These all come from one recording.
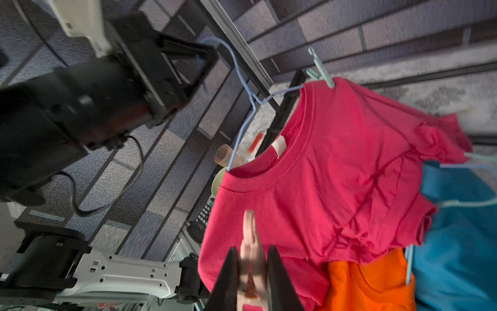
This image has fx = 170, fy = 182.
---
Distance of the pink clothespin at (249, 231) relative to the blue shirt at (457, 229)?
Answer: About 11.2 inches.
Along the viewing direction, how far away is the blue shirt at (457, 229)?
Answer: The blue shirt at (457, 229) sits about 8.3 inches away.
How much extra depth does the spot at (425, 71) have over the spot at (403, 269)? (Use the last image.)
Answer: Estimated 8.1 inches.
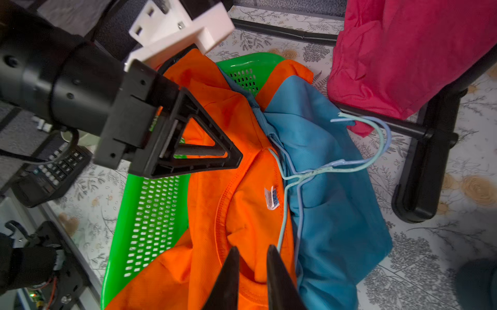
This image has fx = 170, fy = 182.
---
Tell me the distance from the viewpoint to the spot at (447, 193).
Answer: The camera is 9.8 inches from the spot at (447, 193).
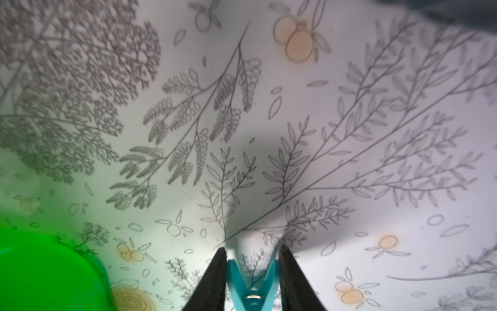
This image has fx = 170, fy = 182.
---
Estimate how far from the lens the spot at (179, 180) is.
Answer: 3.5 inches from the camera.
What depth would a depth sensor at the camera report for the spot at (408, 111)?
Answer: 2.6 inches, roughly.
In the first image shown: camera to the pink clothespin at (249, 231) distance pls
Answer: Somewhere near 3.4 inches.
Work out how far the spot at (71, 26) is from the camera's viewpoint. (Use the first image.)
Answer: Around 5.4 inches.
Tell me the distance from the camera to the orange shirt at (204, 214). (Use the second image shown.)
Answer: The camera is 9.2 inches from the orange shirt at (204, 214).
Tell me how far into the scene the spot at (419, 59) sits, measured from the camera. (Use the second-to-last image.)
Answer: The spot at (419, 59) sits about 8.1 inches away.
